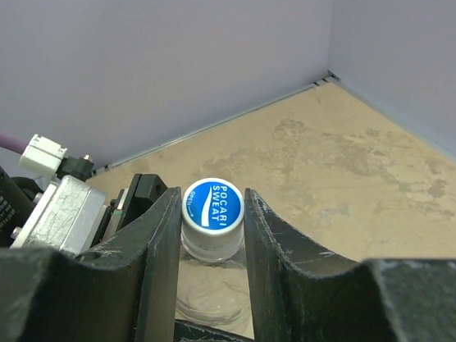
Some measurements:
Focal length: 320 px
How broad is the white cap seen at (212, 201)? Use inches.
0.7
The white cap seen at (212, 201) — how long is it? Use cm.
3.7
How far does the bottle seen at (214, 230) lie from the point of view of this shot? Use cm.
12.9
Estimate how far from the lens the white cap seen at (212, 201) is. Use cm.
13.7
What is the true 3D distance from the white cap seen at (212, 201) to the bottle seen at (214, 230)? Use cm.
1.3
